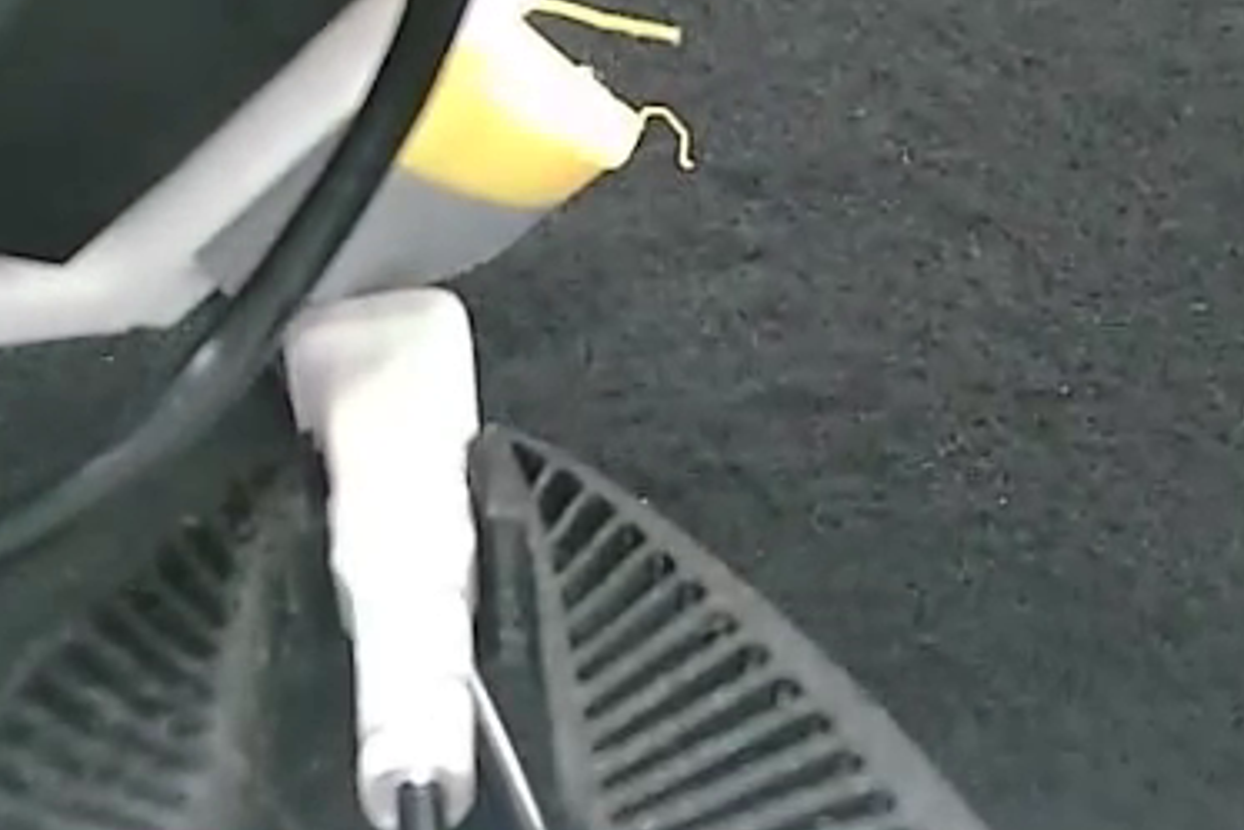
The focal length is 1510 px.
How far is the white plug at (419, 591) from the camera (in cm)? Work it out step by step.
True span ~ 4.3 cm
Opposite edges: (369, 299), (458, 818)
Span in the image = sqrt((458 - 369)**2 + (818 - 299)**2) = 527 px
Depth = focal length * true span / span in the image = 1510 * 4.3 / 527 = 12.3 cm
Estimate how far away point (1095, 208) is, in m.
0.240
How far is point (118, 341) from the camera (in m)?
0.191
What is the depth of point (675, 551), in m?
0.107
